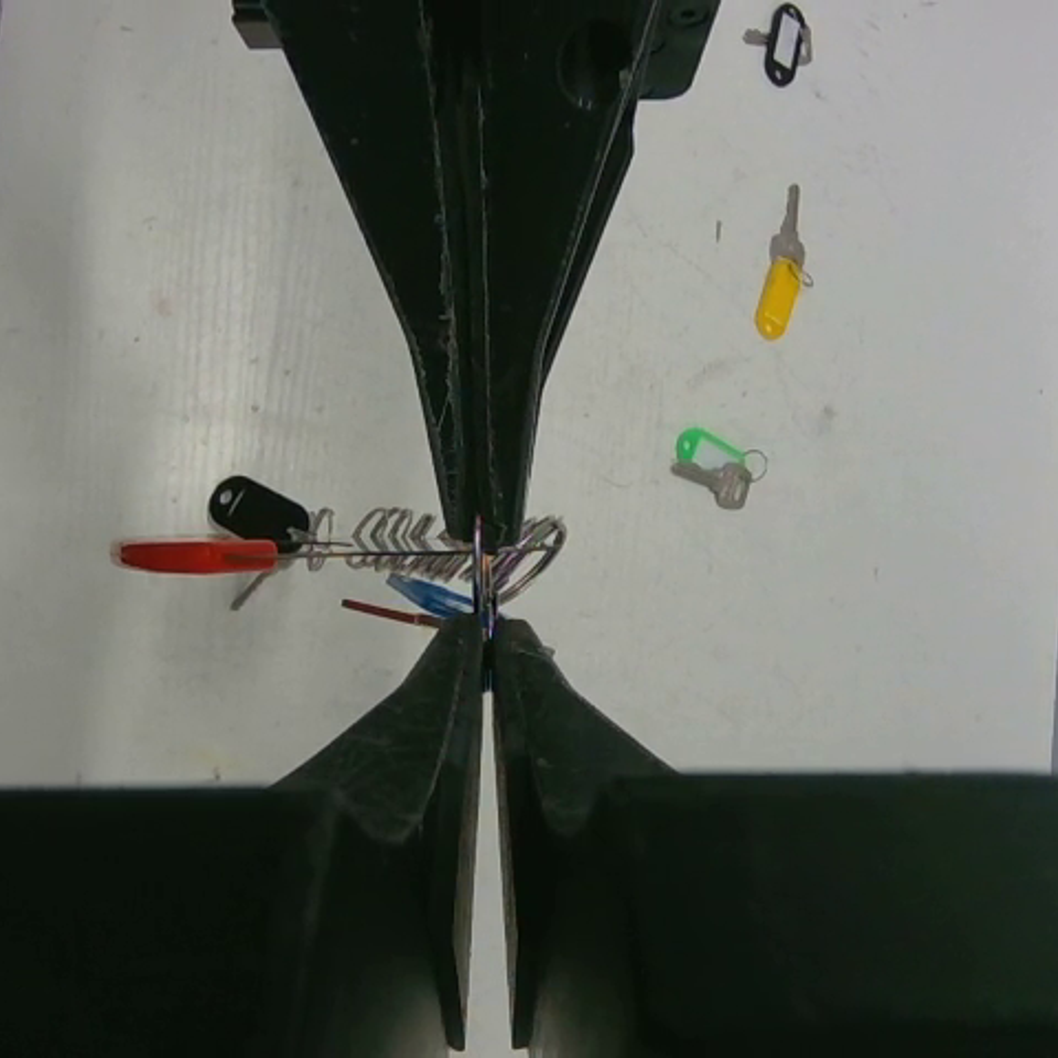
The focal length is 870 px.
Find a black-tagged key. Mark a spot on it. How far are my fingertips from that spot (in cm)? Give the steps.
Where the fingertips would meet: pixel (485, 635), depth ≈ 14.9 cm
Black-tagged key: pixel (245, 508), depth ≈ 35.0 cm
Forward = object depth − fingertip depth = 35.0 − 14.9 = 20.1 cm
Right of the fingertips ≈ -10.0 cm
Down from the fingertips ≈ -2.6 cm
Total distance = √(forward² + right² + down²) = √(20.1² + (-10.0)² + (-2.6)²) = 22.6 cm
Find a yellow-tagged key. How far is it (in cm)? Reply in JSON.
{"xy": [783, 285], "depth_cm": 49.9}
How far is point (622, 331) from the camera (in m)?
0.444
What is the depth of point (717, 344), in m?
0.475
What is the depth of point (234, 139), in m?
0.352
